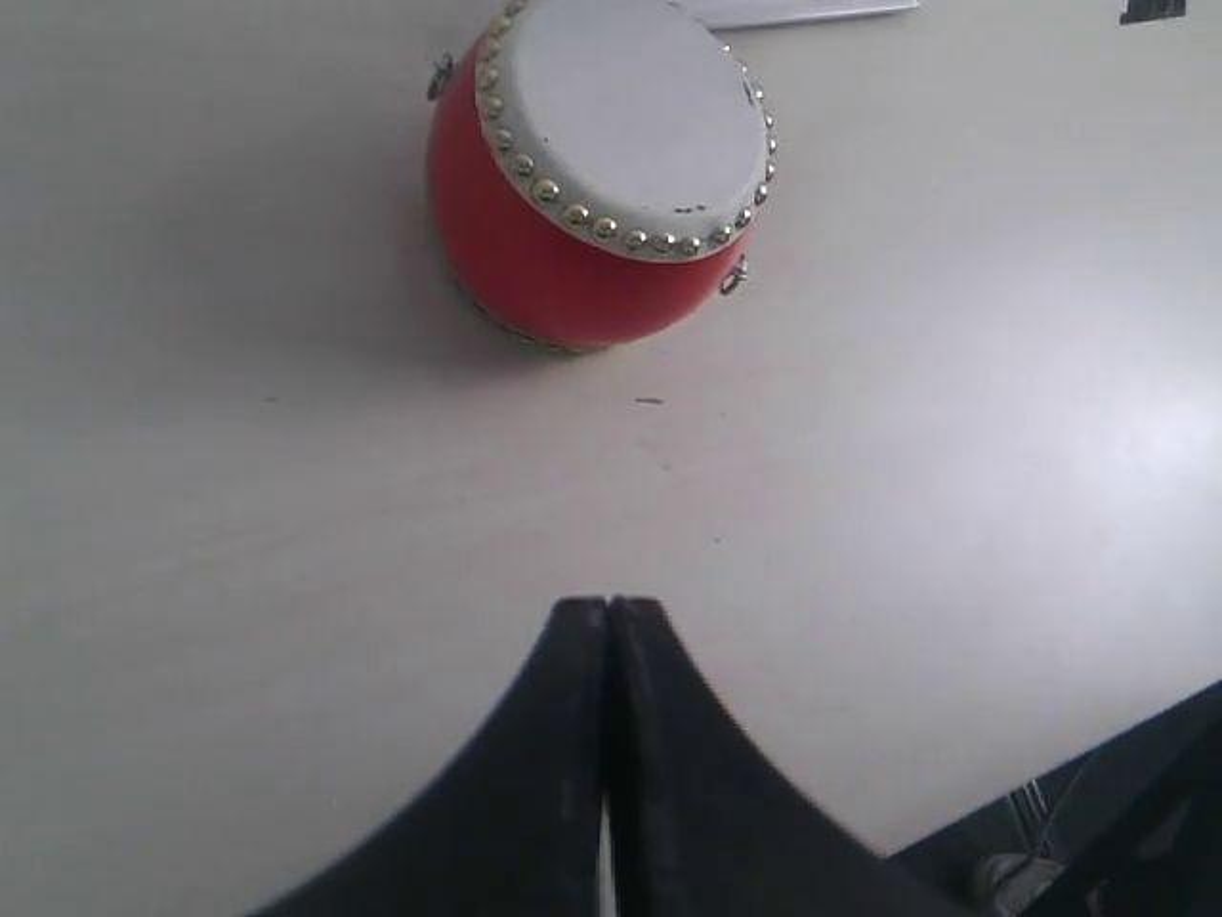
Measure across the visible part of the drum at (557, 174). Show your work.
True span ≈ 13.5 cm
Edge pixels: (428, 174), (772, 174)
Span in pixels = 772 - 428 = 344 px
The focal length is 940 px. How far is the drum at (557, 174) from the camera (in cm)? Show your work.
Distance from the camera = focal length · true span / span in pixels = 940 · 13.5 / 344 = 36.9 cm
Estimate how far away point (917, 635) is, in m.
0.44
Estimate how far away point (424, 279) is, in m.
0.41
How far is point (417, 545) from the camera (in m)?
0.37
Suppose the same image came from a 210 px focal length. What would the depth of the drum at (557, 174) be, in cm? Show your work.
Distance from the camera = focal length · true span / span in pixels = 210 · 13.5 / 344 = 8.2 cm
